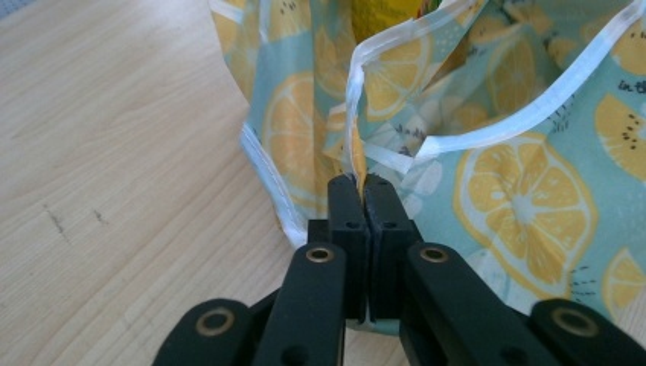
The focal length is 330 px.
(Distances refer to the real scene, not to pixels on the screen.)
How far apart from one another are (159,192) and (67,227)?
0.059m

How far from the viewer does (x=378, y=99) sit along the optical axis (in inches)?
6.08

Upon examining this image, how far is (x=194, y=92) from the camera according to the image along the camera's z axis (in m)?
0.251

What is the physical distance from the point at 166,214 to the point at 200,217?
22mm

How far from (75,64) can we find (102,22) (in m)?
0.061

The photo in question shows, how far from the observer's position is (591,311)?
0.057m

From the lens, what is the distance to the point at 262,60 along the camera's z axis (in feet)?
0.505

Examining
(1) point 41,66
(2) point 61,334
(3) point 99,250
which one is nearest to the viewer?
(2) point 61,334

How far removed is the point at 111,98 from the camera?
259 millimetres

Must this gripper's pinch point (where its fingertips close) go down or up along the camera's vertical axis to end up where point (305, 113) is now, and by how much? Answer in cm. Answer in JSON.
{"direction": "up", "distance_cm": 4.0}

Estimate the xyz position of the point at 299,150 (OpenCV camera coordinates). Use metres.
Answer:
(-0.011, -0.015, 0.154)

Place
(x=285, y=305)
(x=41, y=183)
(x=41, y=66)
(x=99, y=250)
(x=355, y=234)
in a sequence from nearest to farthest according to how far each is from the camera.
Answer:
(x=285, y=305)
(x=355, y=234)
(x=99, y=250)
(x=41, y=183)
(x=41, y=66)

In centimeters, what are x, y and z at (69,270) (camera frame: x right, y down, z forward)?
(-14.5, 5.0, 18.7)

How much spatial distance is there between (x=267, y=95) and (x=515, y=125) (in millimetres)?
106

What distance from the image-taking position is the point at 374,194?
0.097 metres

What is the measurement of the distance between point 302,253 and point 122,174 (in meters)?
0.196

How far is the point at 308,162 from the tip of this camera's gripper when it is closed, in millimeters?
49

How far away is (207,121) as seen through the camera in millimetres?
234

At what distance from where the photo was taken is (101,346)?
164 mm

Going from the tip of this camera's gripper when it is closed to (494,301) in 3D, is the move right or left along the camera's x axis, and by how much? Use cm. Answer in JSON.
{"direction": "right", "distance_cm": 2.0}

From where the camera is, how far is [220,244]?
0.605ft

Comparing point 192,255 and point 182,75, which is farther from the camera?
point 182,75

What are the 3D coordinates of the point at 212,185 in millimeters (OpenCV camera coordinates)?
(-69, 1, 206)

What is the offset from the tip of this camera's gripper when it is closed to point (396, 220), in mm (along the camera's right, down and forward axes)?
(9, 2, -30)

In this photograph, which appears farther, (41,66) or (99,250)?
(41,66)

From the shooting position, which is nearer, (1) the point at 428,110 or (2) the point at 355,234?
(2) the point at 355,234
